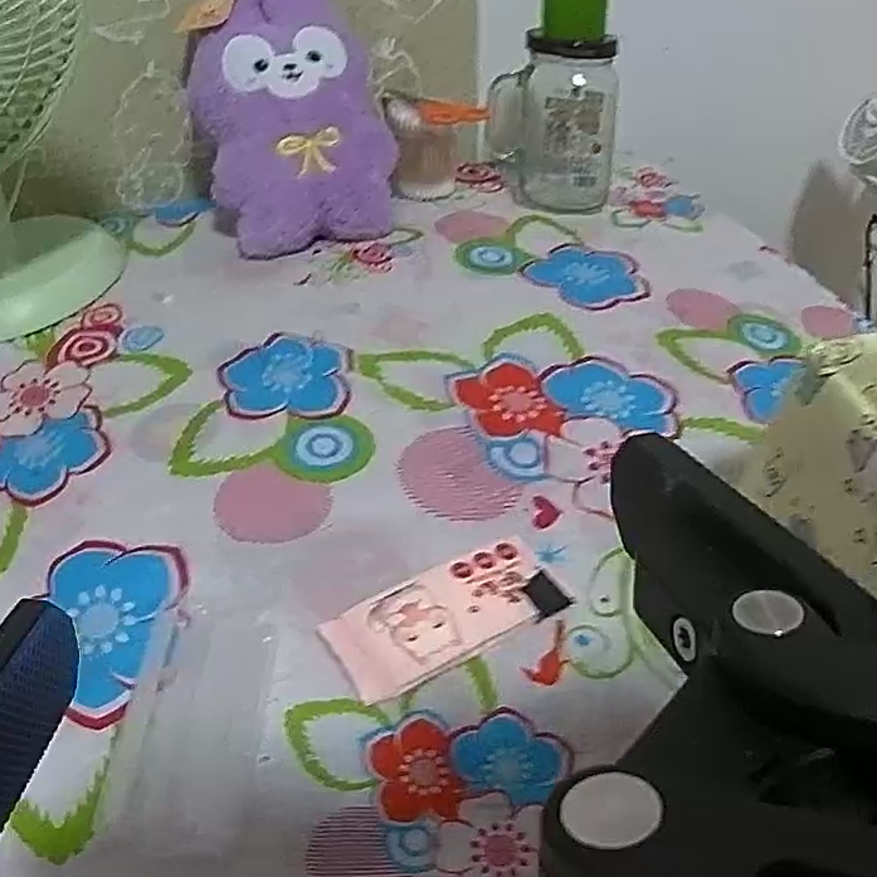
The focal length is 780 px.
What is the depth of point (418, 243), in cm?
55.1
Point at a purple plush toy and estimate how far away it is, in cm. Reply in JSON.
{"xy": [293, 115], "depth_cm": 51.3}
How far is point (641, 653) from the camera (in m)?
0.27
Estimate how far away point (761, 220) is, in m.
0.84
